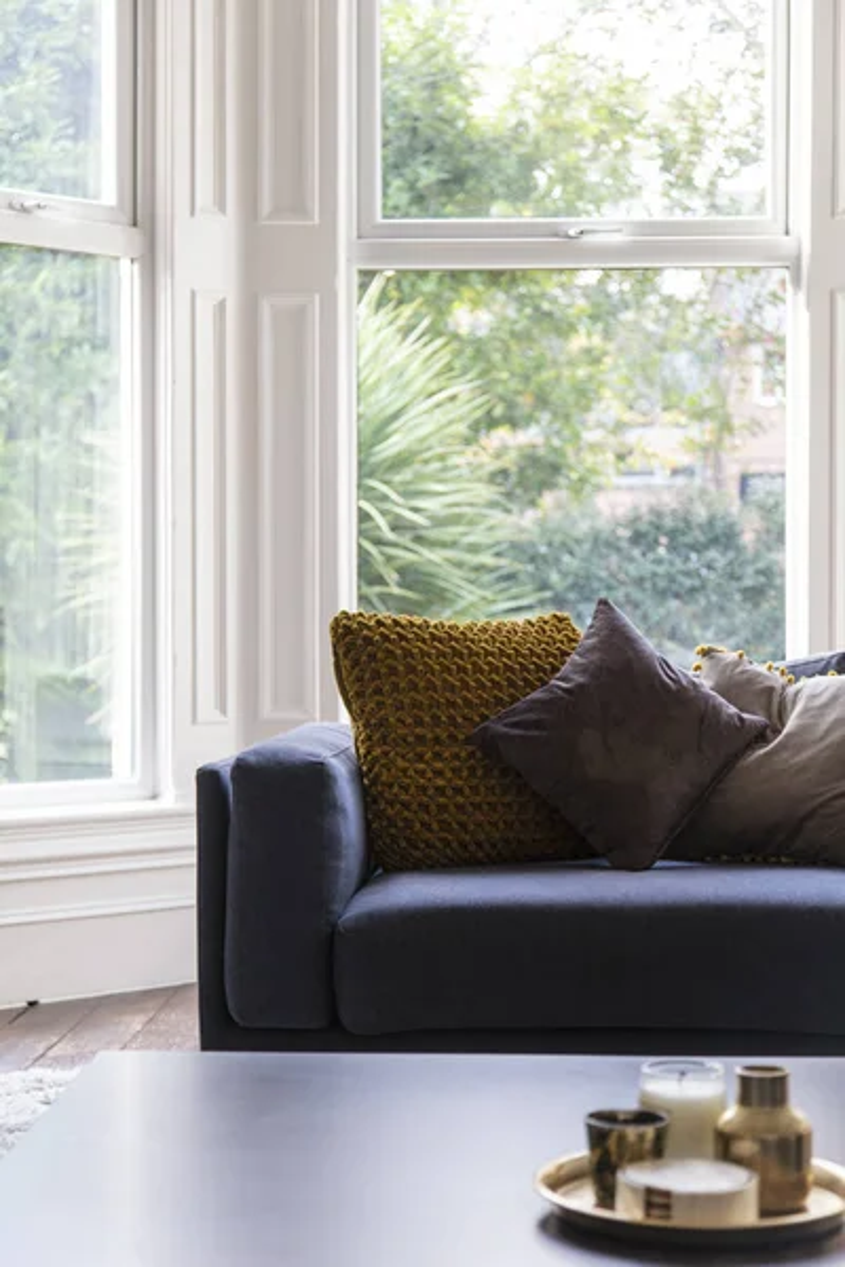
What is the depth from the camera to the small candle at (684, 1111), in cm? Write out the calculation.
Opposite edges: (684, 1059), (683, 1158)
Actual span across the view ≈ 8.0 cm
Apparent span = √((684 − 683)² + (1158 − 1059)²) = 99 px
Focal length ≈ 1850 px
Distance from the camera = focal length × actual span ÷ apparent span = 1850 × 8.0 ÷ 99 = 149.5 cm
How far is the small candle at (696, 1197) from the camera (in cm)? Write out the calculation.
Opposite edges: (615, 1193), (758, 1193)
Actual span across the view ≈ 11.0 cm
Apparent span = 758 − 615 = 143 px
Distance from the camera = focal length × actual span ÷ apparent span = 1850 × 11.0 ÷ 143 = 142.3 cm
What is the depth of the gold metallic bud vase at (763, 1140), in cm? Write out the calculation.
Opposite edges: (762, 1064), (761, 1216)
Actual span across the view ≈ 12.1 cm
Apparent span = √((762 − 761)² + (1216 − 1064)²) = 152 px
Distance from the camera = focal length × actual span ÷ apparent span = 1850 × 12.1 ÷ 152 = 147.3 cm
